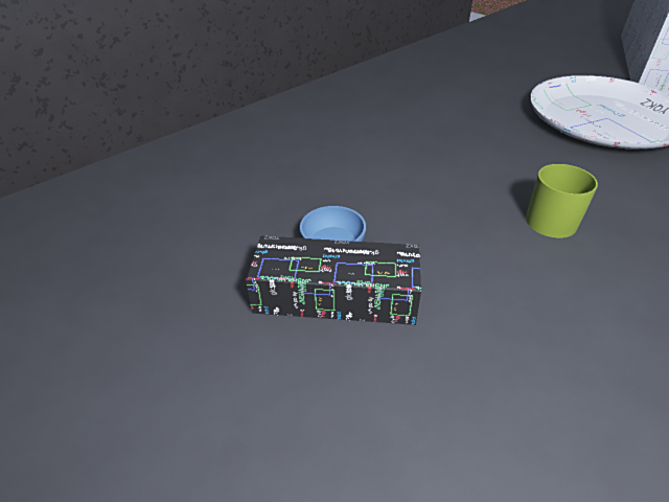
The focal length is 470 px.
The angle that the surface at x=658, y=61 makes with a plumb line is 0 degrees.
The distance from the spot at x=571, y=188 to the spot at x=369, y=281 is 21.3 cm.
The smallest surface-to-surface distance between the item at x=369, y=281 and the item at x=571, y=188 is 12.0 cm.
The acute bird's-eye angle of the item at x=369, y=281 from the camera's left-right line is 6 degrees.
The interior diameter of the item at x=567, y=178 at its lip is 4.2 cm.
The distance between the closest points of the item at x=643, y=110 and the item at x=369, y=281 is 26.2 cm.
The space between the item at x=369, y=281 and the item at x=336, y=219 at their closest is 0.8 cm.
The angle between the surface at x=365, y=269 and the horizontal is 0 degrees.
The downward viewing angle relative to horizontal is 42 degrees.
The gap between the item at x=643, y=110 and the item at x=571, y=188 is 10.9 cm.
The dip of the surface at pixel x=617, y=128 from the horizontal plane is 0 degrees.
